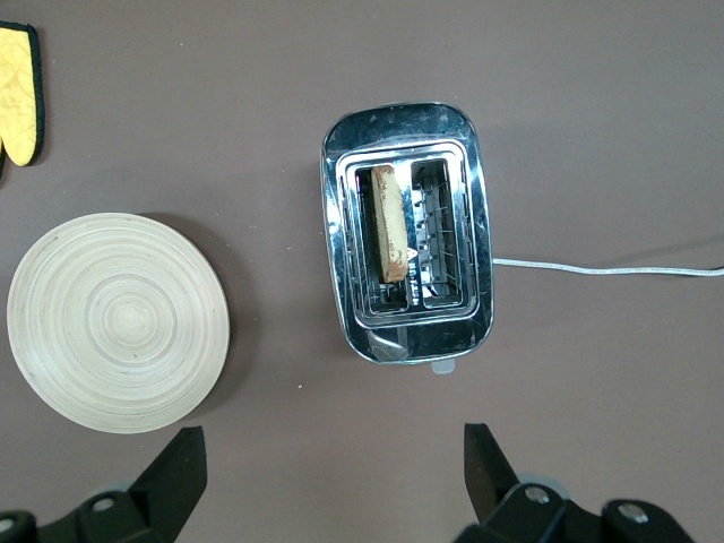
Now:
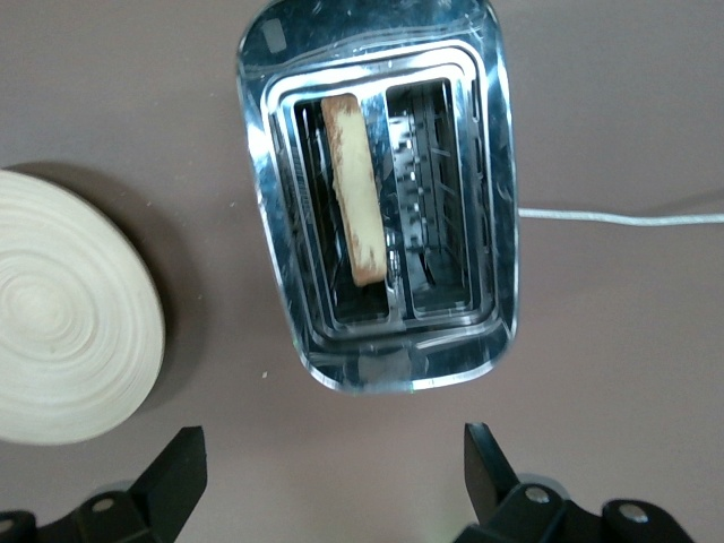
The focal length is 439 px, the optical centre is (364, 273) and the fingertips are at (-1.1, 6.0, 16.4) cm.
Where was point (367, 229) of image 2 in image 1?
[398, 238]
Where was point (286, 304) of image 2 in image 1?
[339, 296]
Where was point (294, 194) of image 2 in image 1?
[351, 224]
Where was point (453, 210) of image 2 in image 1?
[449, 243]
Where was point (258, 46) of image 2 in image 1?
[337, 138]
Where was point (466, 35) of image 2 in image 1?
[456, 136]
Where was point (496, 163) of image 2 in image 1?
[475, 208]
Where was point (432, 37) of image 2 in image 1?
[437, 136]
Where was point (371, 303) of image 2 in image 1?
[395, 303]
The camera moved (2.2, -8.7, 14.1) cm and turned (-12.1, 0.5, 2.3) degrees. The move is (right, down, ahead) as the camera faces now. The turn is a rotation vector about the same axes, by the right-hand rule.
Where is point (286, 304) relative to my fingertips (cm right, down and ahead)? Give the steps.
Match in image 1: (339, 296)
Lens distortion: small
With the camera's turn undone = (339, 296) rotated by (12.1, -0.5, -2.3) degrees = (334, 204)
Disparity in y = 204 - 304 = -100 px
Pixels from centre = 204 - 273 = -69 px
Depth = (focal length * move down - pixels from centre * move ahead) / disparity = (439 * (-8.7) - (-69) * 14.1) / (-100) = (-3819.3 - (-972.9)) / (-100) = -2846.4 / (-100) = 28.5 cm
Right of the camera = (x - centre x) * depth / focal length = (286 - 364) * 28.5 / 439 = -5.1 cm
Down from the camera = (y - centre y) * depth / focal length = (304 - 273) * 28.5 / 439 = 2.0 cm
From the fingertips = (right, down, depth) - fingertips = (-5.1, 2.0, 28.5) - (-1.1, 6.0, 16.4) = (-4.0, -4.0, 12.1) cm
Is that point where the fingertips would close? no
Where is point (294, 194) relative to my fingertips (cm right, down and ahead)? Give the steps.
Match in image 1: (351, 224)
Lens distortion: small
With the camera's turn undone = (351, 224) rotated by (12.1, -0.5, -2.3) degrees = (342, 127)
Disparity in y = 127 - 194 = -67 px
Pixels from centre = 127 - 273 = -146 px
Depth = (focal length * move down - pixels from centre * move ahead) / disparity = (439 * (-8.7) - (-146) * 14.1) / (-67) = (-3819.3 - (-2058.6)) / (-67) = -1760.7 / (-67) = 26.3 cm
Right of the camera = (x - centre x) * depth / focal length = (294 - 364) * 26.3 / 439 = -4.2 cm
Down from the camera = (y - centre y) * depth / focal length = (194 - 273) * 26.3 / 439 = -4.7 cm
From the fingertips = (right, down, depth) - fingertips = (-4.2, -4.7, 26.3) - (-1.1, 6.0, 16.4) = (-3.1, -10.7, 9.9) cm
Is that point where the fingertips would close? no
